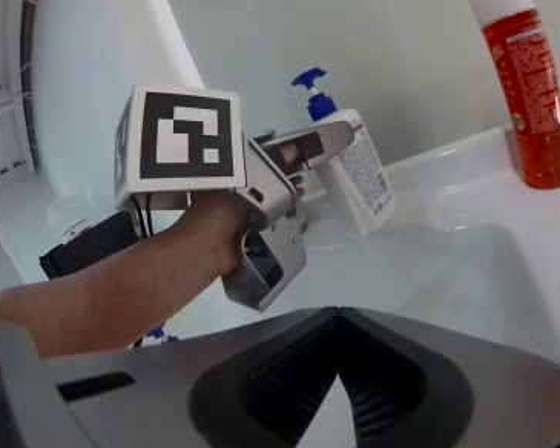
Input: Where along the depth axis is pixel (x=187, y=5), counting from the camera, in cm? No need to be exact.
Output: 47
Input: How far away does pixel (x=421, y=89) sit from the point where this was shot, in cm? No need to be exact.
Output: 32
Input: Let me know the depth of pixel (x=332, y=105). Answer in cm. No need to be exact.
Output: 23
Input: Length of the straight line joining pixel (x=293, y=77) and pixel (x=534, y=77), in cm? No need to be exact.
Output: 44
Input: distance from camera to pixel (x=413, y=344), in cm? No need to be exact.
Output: 7
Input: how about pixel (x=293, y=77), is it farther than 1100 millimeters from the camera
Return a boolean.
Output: false
